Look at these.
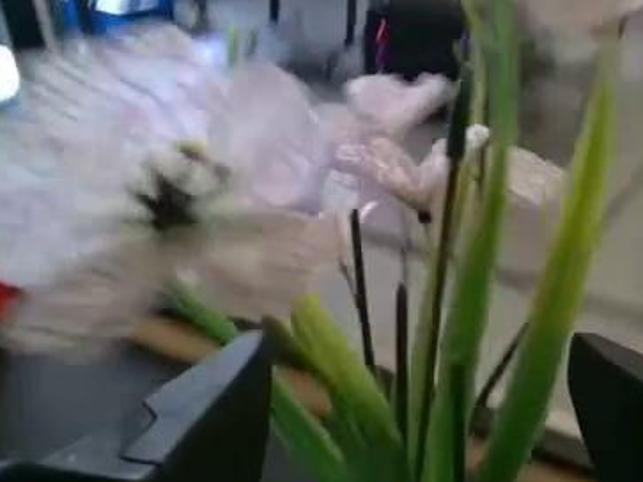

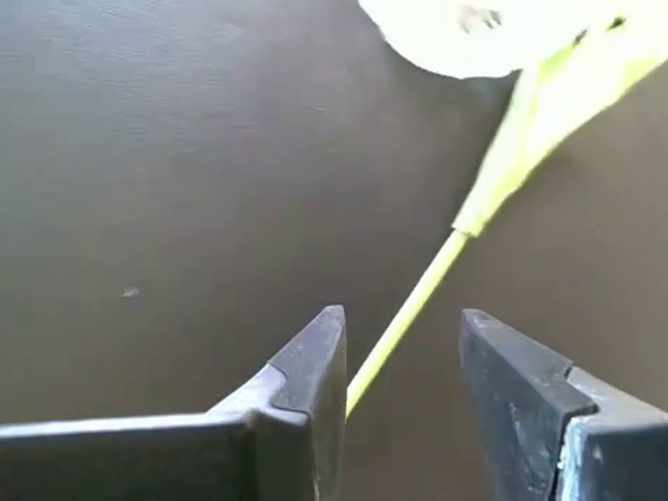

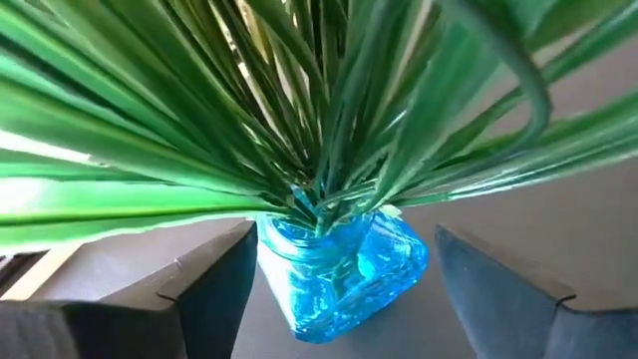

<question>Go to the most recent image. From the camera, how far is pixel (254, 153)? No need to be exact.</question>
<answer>96 millimeters</answer>
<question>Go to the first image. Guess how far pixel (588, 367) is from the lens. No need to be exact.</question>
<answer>93 millimeters</answer>
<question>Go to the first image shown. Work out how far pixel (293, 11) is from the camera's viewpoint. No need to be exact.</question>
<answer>4056 millimeters</answer>
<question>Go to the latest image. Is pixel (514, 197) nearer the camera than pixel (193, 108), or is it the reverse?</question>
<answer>Pixel (193, 108)</answer>
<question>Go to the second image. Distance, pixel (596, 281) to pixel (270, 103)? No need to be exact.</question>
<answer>126 millimeters</answer>
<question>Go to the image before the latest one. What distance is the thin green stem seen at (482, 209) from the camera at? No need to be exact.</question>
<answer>142 millimeters</answer>
